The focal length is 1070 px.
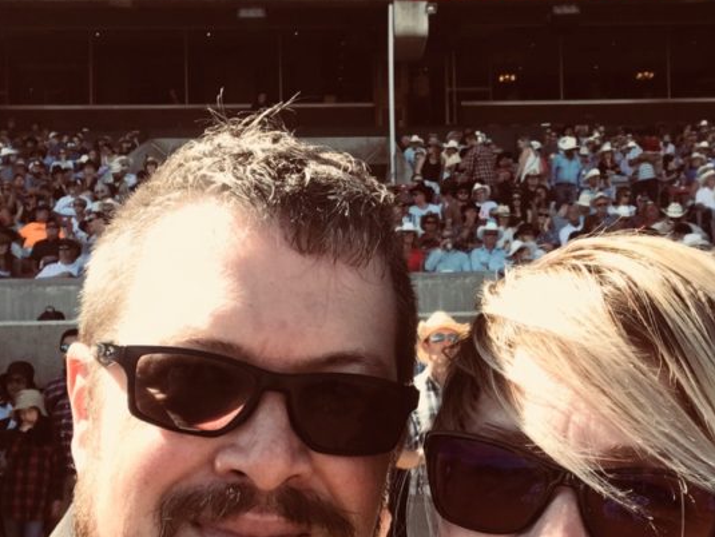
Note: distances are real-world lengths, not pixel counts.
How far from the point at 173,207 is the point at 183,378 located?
269 mm

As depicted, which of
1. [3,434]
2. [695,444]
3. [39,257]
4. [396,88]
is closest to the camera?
[695,444]

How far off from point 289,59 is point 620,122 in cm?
777

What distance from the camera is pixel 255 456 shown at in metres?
1.29

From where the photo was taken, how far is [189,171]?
1489mm

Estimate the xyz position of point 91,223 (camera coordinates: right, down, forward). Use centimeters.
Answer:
(-324, -54, 1311)

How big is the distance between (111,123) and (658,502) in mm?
24503

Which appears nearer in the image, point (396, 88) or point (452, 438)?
point (452, 438)

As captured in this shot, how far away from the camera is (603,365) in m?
1.28

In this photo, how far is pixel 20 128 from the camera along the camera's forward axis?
2413cm

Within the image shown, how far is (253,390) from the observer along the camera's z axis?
1319 millimetres

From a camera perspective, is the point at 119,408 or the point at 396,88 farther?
the point at 396,88

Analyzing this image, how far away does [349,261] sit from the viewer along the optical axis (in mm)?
1434

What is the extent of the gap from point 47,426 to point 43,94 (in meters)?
19.3

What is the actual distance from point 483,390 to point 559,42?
24.4 meters

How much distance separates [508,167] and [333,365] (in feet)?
51.4

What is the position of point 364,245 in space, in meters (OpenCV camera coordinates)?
(0.01, -0.03, 1.46)

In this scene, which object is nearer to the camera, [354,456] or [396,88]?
[354,456]

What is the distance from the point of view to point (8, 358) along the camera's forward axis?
9.58 metres

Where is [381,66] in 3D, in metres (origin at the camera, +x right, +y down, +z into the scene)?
(0.56, -4.61, 24.66)

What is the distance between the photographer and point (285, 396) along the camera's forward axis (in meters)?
1.33

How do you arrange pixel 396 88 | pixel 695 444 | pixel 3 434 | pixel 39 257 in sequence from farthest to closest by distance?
pixel 396 88 > pixel 39 257 > pixel 3 434 > pixel 695 444

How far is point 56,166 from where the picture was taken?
56.4ft
